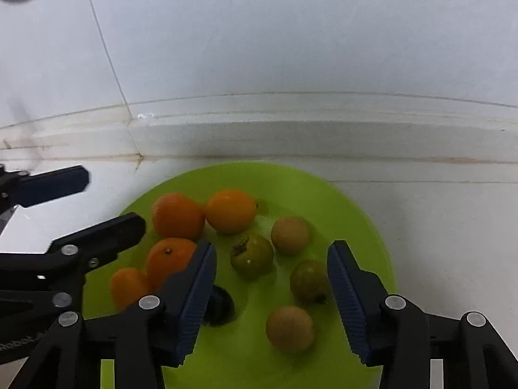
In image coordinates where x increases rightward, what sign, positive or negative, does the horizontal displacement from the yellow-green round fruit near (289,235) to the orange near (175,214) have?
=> negative
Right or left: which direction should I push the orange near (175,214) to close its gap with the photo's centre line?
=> right
